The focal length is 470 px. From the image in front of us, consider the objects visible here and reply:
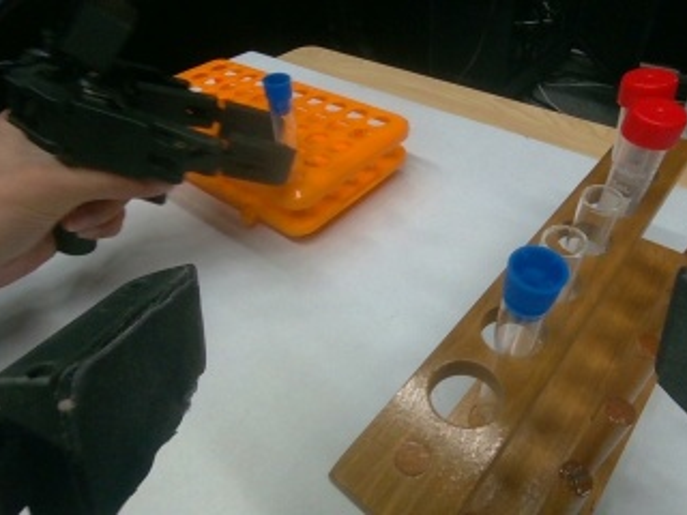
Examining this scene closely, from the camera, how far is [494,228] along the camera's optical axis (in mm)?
322

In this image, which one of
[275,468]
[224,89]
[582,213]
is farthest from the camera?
[224,89]

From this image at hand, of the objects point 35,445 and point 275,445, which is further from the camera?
point 275,445

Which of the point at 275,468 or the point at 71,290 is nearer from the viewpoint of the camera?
the point at 275,468

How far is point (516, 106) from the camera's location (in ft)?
1.601

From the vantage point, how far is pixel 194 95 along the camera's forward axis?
29.2cm

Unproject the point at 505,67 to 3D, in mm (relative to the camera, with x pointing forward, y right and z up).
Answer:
(1533, 550, 643)

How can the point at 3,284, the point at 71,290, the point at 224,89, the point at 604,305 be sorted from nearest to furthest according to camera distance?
the point at 604,305 → the point at 3,284 → the point at 71,290 → the point at 224,89

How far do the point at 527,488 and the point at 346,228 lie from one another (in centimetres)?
20.7

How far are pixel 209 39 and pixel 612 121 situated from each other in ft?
4.449

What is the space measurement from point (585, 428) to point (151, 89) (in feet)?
0.946

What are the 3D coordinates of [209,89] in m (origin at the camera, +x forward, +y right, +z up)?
(0.430, -0.120, 0.152)

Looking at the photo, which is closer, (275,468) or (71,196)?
(275,468)

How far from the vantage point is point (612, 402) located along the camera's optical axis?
0.146 meters

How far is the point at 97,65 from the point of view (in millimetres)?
237

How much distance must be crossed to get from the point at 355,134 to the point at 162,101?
13.3 centimetres

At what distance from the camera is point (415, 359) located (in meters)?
0.253

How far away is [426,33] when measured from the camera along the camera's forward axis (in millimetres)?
1498

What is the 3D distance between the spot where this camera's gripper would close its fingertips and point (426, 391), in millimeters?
49

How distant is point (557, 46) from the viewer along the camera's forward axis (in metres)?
1.803

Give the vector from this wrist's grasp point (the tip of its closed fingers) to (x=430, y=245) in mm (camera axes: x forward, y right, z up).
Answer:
(205, 42, 14)

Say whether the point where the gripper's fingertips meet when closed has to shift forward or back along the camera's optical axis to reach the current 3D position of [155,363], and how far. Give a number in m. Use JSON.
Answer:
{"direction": "back", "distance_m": 0.036}

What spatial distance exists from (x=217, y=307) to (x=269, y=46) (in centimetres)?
136.4

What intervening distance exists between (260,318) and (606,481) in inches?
7.77

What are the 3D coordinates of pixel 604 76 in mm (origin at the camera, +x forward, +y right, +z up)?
(1750, 1029, 716)

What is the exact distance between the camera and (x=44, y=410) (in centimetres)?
5.8

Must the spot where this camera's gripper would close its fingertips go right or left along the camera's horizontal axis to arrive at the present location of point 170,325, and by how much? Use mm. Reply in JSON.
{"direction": "left", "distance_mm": 46}
